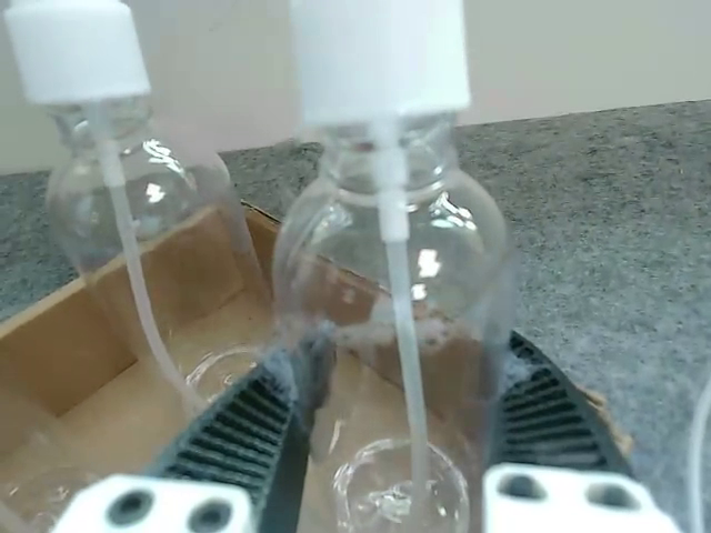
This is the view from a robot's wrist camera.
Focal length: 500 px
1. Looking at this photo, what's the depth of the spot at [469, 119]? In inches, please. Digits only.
12.0
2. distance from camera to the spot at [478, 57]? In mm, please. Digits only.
274
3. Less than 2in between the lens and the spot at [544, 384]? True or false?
False.
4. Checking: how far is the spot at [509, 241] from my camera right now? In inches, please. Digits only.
9.0
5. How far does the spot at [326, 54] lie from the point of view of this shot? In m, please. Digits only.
0.074
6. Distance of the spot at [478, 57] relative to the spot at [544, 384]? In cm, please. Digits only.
22.5
